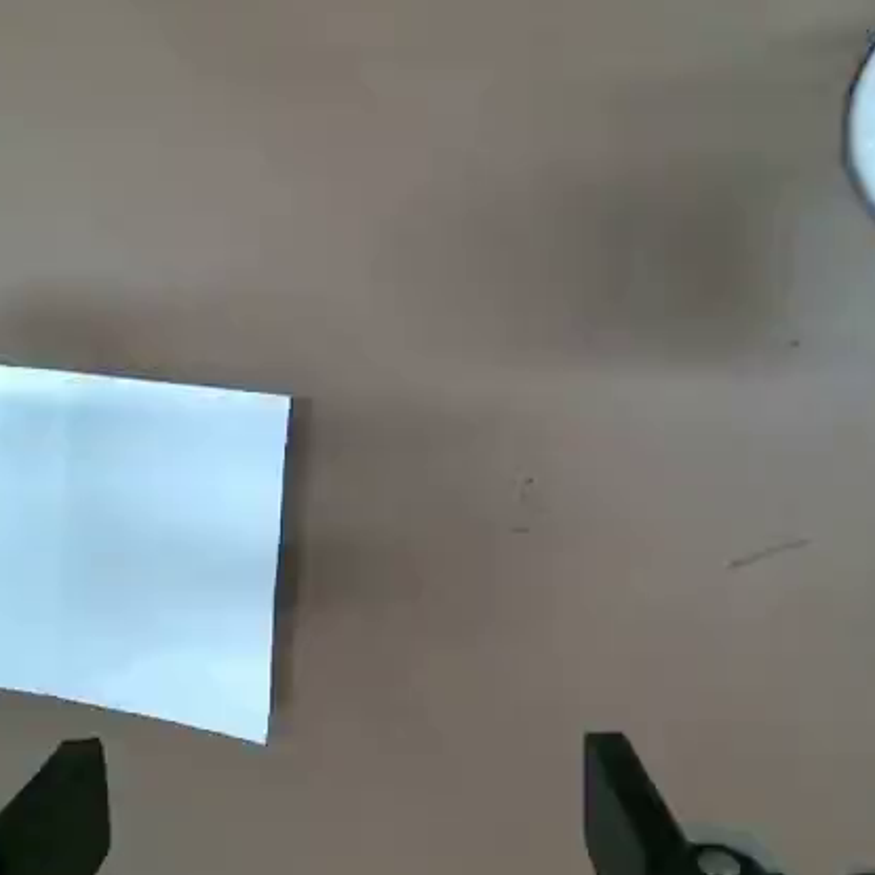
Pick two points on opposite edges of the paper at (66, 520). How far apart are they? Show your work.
Actual size ≈ 20.6 cm
Opposite edges: (48, 694), (82, 375)
Apparent size = √((82 − 48)² + (694 − 375)²) = 321 px
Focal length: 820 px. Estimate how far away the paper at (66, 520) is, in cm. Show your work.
Depth = focal length × actual size ÷ apparent size = 820 × 20.6 ÷ 321 = 52.6 cm
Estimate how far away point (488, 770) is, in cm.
47.7
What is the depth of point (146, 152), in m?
0.476
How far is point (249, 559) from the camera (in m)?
0.486
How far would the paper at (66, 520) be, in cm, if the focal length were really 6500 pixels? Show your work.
Depth = focal length × actual size ÷ apparent size = 6500 × 20.6 ÷ 321 = 417.1 cm
